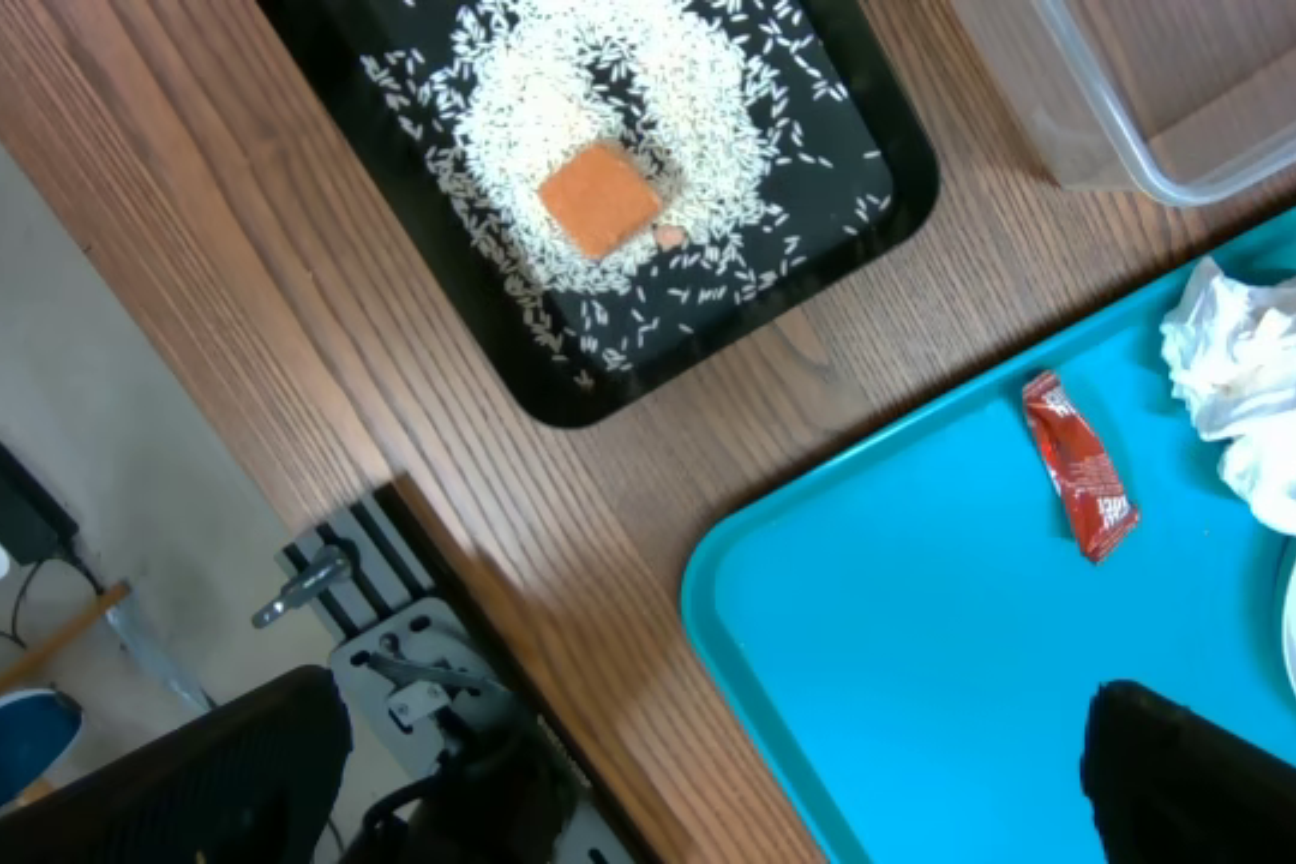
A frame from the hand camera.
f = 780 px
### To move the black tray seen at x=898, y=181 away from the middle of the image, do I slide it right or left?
right

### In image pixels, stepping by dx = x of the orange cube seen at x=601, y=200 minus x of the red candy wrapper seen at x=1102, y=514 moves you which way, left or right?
left

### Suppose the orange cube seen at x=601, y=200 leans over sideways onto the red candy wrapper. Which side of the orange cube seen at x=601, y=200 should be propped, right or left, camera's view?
right

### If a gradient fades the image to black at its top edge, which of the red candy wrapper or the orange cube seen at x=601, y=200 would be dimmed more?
the orange cube

